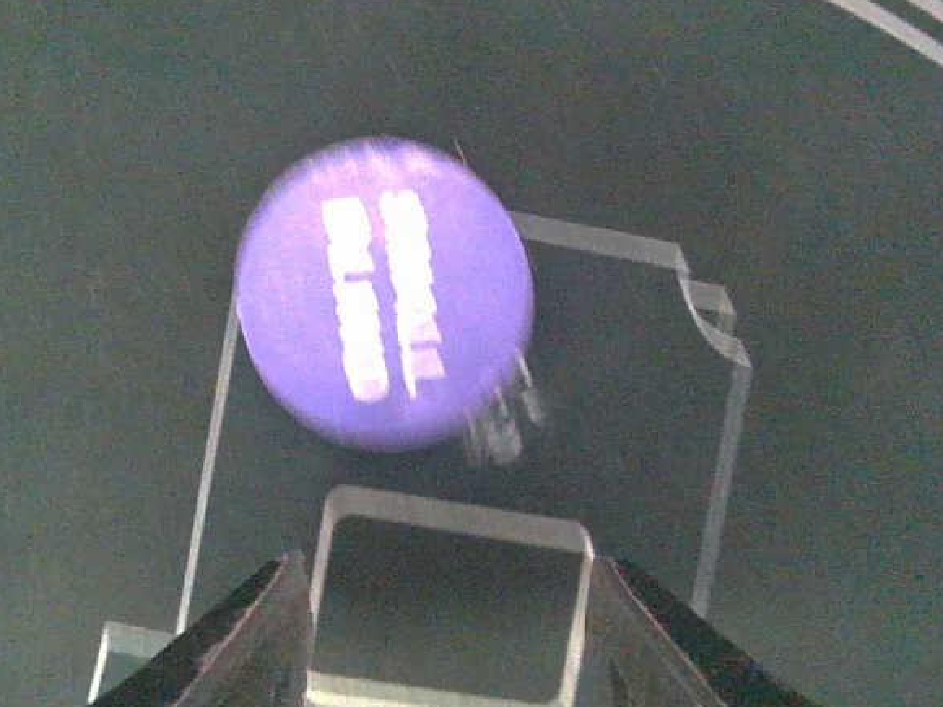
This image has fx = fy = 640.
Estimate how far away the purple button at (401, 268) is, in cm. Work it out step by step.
Real size: about 4.7 cm
Endpoints: (283, 404), (479, 180)
Size in the image = sqrt((479 - 283)^2 + (404 - 180)^2) = 298 px
Distance from the camera = focal length * real size / size in the image = 640 * 4.7 / 298 = 10.1 cm
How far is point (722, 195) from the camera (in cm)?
10.7
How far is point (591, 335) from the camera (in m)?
0.106
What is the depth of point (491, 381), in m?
0.102
